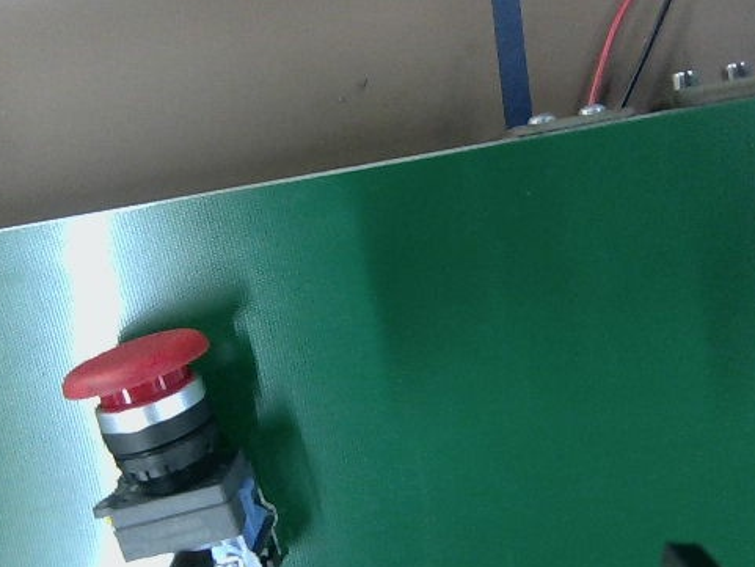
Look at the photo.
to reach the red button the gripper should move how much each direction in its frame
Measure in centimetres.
left by 7.2, then up by 3.7, then forward by 3.1

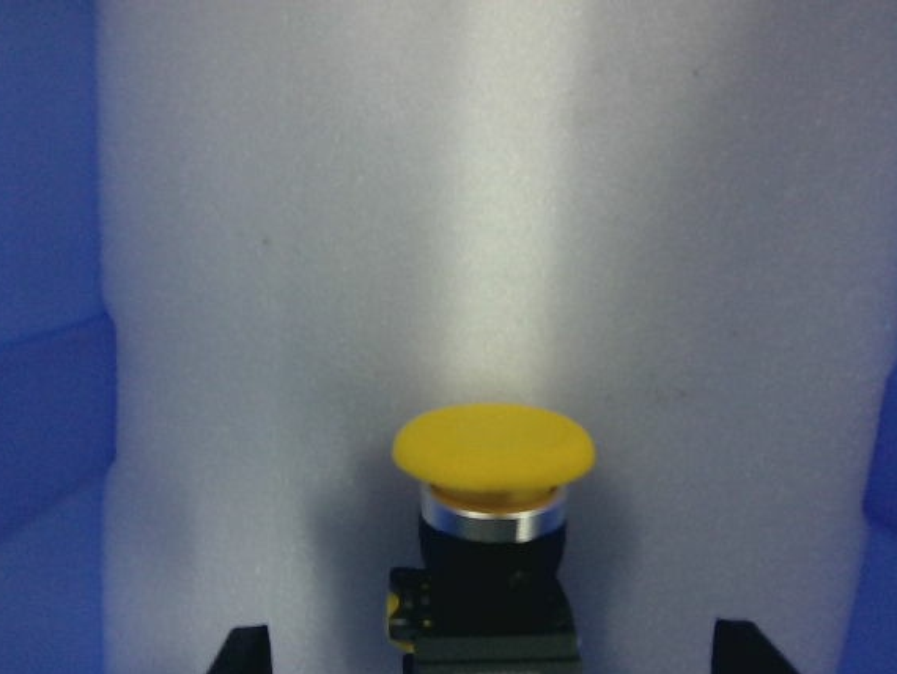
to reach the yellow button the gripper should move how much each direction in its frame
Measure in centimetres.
left by 0.6, then up by 4.5, then back by 1.2

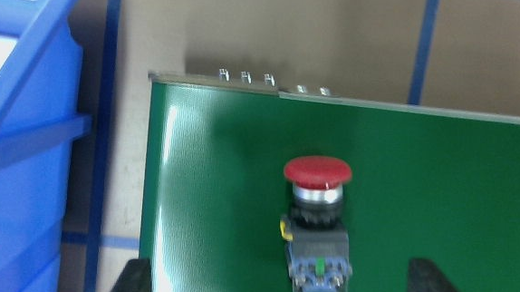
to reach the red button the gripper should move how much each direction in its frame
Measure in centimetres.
right by 2.7, then up by 1.1, then forward by 10.0

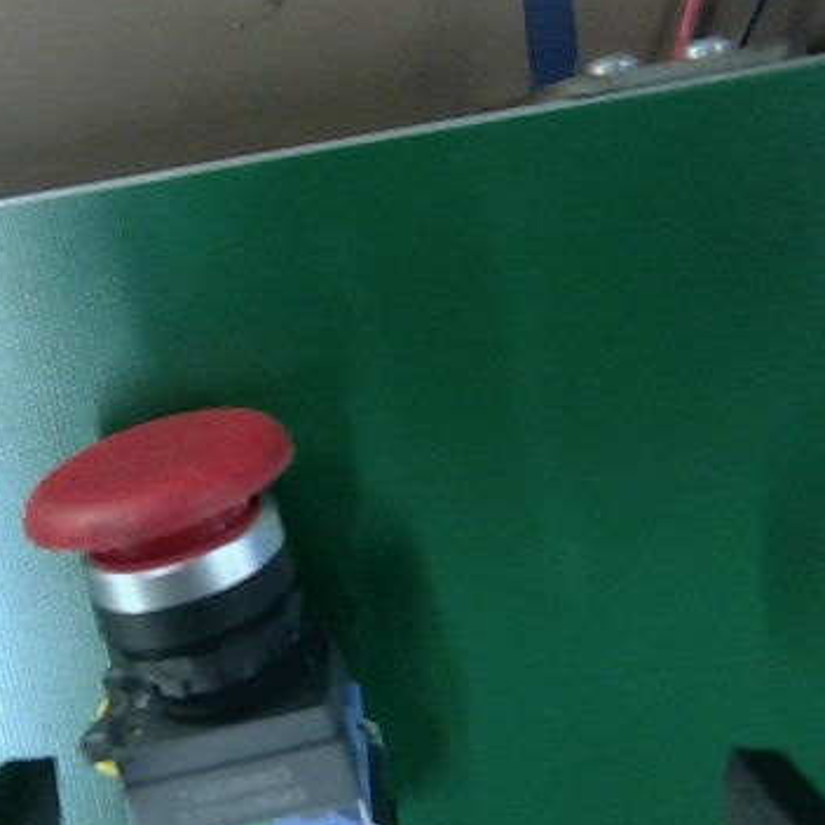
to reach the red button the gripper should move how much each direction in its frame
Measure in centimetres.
left by 3.1, then up by 4.5, then back by 1.0

